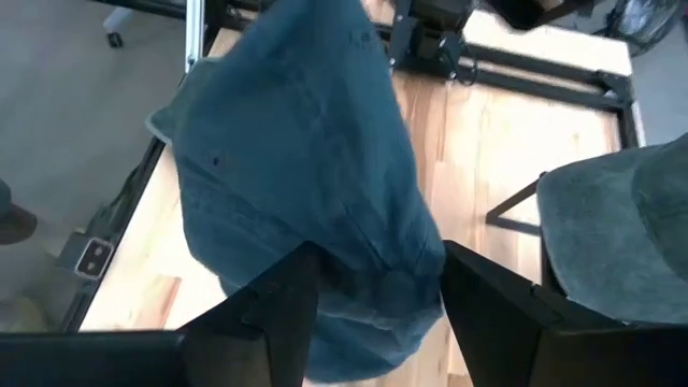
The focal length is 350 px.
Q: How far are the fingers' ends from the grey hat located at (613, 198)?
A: The distance separating the grey hat located at (613, 198) from the fingertips is 12 inches.
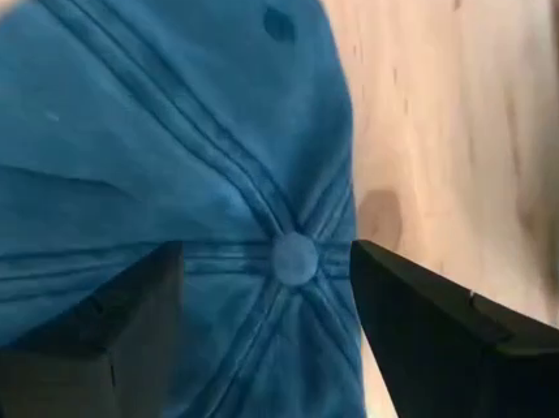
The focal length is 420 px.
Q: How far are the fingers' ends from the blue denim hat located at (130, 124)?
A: The distance separating the blue denim hat located at (130, 124) from the fingertips is 3 inches.
